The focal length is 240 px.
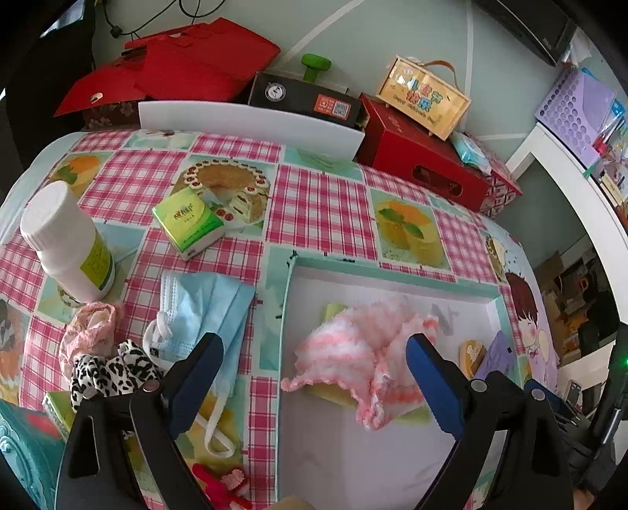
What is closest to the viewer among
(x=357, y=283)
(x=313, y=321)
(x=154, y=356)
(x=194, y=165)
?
(x=154, y=356)

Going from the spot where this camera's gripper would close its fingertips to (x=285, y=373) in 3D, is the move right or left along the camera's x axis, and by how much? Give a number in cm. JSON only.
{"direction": "left", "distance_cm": 2.0}

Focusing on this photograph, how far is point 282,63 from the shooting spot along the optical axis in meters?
0.44

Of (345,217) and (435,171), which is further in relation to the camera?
(435,171)

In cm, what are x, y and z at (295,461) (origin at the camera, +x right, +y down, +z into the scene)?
(-1.3, 13.9, 13.3)

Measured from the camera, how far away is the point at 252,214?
23.5 centimetres

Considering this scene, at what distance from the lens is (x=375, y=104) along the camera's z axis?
44.7 cm

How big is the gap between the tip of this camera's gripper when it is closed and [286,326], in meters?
0.06

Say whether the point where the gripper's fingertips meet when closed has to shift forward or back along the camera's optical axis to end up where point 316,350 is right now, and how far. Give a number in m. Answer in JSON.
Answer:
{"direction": "forward", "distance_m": 0.031}

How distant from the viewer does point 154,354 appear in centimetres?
13.0

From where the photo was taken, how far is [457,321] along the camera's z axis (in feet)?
0.79

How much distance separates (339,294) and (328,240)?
0.06 meters

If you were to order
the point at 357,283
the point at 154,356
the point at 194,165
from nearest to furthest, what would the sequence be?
the point at 154,356
the point at 357,283
the point at 194,165

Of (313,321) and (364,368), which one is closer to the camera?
(364,368)

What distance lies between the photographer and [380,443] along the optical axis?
155 millimetres

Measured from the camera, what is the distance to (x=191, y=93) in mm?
269

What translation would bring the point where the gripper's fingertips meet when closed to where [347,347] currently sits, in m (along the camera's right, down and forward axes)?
(0.023, 0.017, 0.024)

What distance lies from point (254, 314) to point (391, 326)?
11.0cm

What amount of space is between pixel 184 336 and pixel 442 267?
29.3 cm

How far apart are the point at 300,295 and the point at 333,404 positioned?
9.3 centimetres

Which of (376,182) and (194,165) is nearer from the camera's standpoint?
(194,165)

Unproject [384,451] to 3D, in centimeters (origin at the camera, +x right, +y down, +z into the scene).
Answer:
(5.9, 15.0, 15.1)

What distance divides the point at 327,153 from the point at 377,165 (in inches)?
4.14

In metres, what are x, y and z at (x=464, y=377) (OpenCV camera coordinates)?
(0.057, 0.040, 0.070)

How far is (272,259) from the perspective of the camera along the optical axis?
217mm

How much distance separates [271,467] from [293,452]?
2.1cm

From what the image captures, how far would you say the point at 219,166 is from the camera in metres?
0.25
